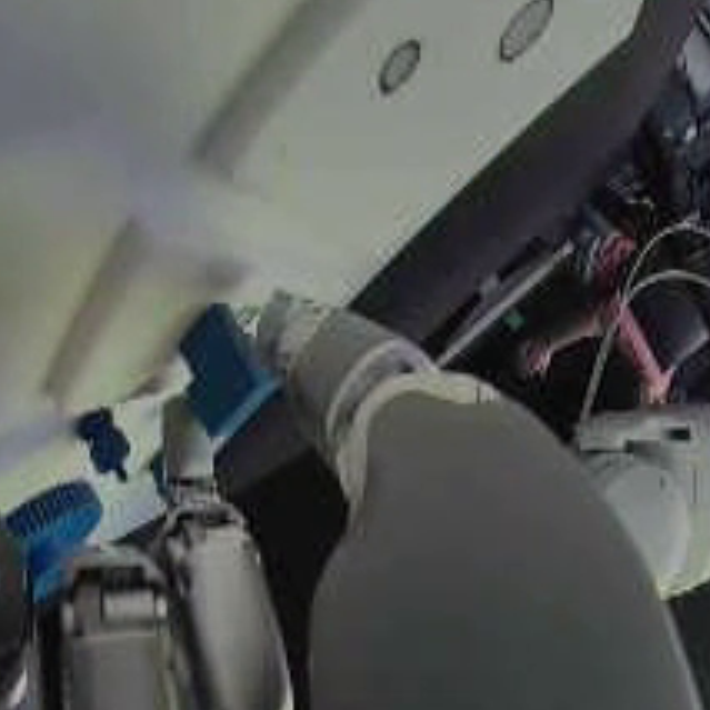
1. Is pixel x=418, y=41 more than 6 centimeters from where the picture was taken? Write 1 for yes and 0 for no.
1
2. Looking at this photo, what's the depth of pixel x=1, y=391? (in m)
0.087 meters
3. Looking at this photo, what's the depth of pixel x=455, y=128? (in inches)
6.1 inches
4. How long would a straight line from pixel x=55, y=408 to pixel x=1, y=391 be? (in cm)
2.6 centimeters
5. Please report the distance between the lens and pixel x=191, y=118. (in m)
0.079 meters
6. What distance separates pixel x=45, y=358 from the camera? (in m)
0.093 meters
